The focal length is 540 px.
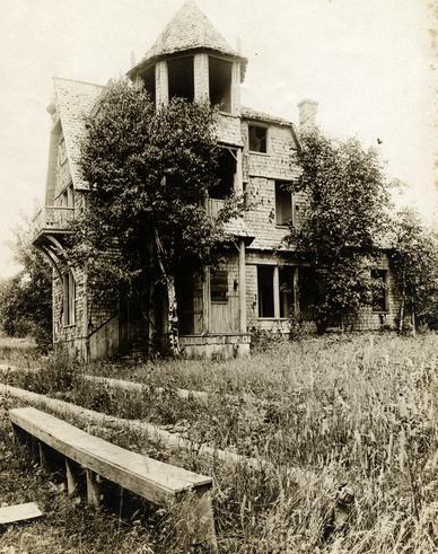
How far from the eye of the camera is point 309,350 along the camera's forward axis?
41.8 feet

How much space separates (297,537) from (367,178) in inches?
671

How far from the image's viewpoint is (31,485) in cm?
491

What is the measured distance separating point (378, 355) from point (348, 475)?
519 cm

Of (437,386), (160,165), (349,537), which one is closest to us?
(349,537)

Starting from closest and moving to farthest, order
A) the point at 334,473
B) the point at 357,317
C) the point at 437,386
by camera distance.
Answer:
the point at 334,473
the point at 437,386
the point at 357,317

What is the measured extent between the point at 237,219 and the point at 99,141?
16.3 ft

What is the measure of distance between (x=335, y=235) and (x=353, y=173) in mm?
2237

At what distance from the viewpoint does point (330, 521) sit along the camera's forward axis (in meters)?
3.18

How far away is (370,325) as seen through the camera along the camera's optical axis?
20.7 meters

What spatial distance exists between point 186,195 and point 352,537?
1179 cm

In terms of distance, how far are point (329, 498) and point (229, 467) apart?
1060 millimetres

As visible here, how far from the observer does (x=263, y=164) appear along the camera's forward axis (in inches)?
735

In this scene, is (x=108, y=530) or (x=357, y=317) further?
(x=357, y=317)

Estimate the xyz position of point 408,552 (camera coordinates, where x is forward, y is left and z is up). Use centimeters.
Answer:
(291, -103, -150)

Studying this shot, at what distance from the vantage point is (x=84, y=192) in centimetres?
1525

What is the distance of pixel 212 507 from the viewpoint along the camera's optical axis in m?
3.30

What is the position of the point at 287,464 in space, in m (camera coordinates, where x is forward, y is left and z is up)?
(3.65, -0.47, -1.28)

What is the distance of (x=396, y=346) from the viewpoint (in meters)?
10.2

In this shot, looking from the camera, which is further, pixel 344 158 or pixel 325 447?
pixel 344 158

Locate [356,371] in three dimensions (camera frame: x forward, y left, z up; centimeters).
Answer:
(620, -159, -110)

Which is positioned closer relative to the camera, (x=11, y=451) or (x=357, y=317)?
(x=11, y=451)

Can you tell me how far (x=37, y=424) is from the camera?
17.1 feet
